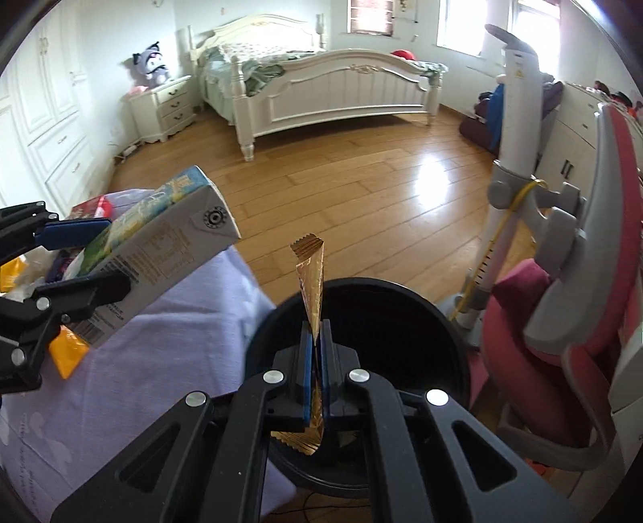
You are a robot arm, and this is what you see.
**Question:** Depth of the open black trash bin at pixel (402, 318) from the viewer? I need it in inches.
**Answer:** 12.8 in.

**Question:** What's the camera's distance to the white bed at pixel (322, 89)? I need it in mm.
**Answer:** 1329 mm.

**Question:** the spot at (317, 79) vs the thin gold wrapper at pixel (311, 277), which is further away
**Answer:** The spot at (317, 79).

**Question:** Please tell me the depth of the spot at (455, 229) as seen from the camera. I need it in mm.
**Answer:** 1046 mm.

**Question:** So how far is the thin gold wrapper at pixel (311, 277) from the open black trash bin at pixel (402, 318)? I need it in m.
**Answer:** 0.240 m.

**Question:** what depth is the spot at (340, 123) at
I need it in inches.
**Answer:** 73.3 in.

